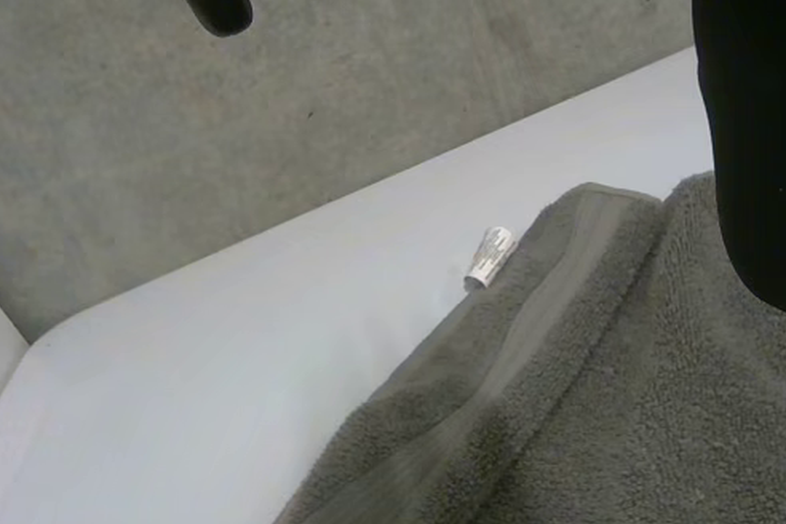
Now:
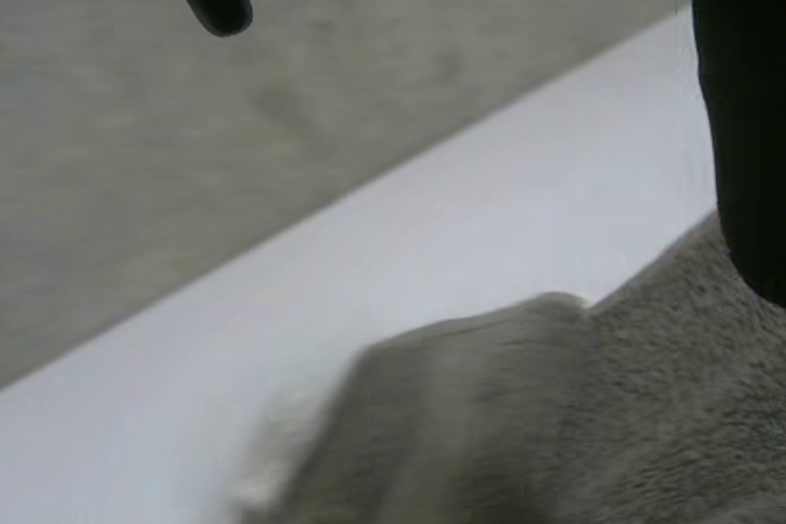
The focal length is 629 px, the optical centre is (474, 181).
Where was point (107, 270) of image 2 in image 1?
[381, 141]
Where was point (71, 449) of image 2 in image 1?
[365, 248]
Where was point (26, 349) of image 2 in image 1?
[329, 185]
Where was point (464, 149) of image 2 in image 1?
[651, 79]
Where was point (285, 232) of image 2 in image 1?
[500, 129]
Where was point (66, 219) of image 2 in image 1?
[359, 102]
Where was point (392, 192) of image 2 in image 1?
[586, 108]
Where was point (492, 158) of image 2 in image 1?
[673, 90]
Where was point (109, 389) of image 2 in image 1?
[383, 218]
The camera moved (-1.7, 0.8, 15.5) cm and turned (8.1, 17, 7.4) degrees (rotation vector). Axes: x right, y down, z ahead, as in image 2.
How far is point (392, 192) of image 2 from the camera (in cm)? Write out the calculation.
Match in image 1: (586, 108)
Lens distortion: small
Without the rotation = (586, 108) rotated by (-8.1, -17, -7.4) degrees = (393, 196)
Disparity in y = 196 - 192 = 4 px, too small to triangulate
Depth ≈ 57.3 cm
